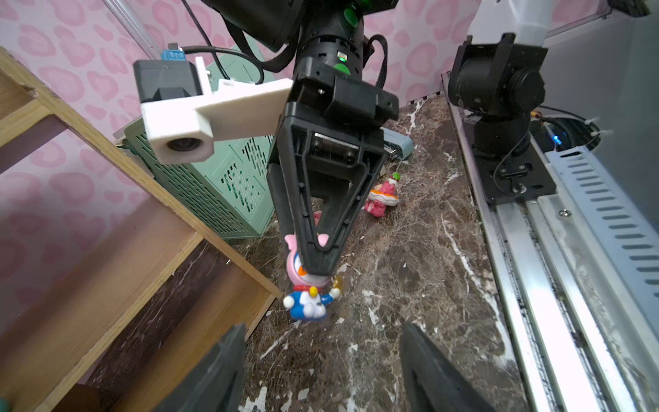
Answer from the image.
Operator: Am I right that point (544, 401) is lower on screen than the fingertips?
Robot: Yes.
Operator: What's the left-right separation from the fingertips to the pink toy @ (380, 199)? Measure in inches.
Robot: Right: 3.5 in.
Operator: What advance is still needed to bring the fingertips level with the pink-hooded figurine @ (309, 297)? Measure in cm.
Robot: 3.0 cm.
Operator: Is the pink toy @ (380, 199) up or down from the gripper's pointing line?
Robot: Down.
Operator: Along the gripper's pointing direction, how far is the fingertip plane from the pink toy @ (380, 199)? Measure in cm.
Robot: 25.4 cm.
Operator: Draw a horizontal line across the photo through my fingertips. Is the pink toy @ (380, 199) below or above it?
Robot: Above.
